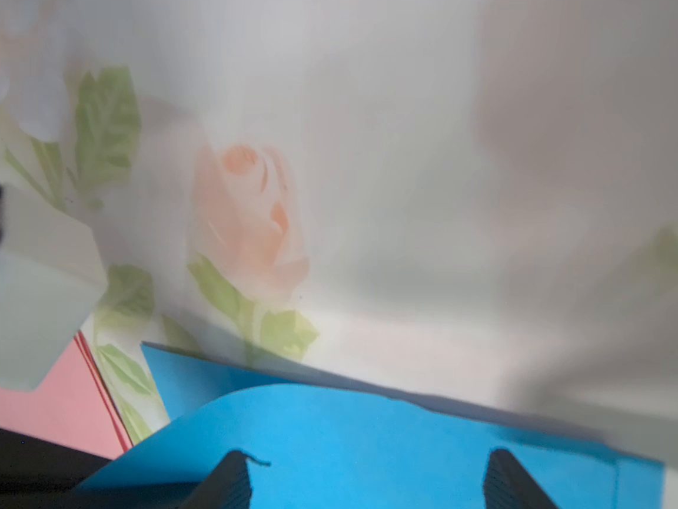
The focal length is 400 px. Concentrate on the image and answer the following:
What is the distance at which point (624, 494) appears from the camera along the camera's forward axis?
3.67 inches

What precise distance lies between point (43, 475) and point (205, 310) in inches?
2.56

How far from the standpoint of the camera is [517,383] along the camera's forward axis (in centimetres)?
9.6

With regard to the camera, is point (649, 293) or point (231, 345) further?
point (231, 345)

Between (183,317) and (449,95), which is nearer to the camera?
(449,95)

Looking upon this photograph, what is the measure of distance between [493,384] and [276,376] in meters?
0.08

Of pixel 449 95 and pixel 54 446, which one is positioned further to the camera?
pixel 54 446

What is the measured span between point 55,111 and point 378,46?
129mm

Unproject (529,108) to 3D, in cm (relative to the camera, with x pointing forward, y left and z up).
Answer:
(7.1, -3.6, 2.6)

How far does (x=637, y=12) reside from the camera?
0.06 m

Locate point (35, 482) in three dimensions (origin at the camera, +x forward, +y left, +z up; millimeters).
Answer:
(132, 92, -65)

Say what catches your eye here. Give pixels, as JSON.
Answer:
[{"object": "pink paper", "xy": [69, 414]}]

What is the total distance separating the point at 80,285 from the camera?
8.9 cm

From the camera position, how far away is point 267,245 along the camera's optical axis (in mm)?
121

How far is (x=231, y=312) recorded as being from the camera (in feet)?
0.47

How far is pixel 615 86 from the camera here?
0.206 ft

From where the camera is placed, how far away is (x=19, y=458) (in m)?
0.14

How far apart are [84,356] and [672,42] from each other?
0.861ft
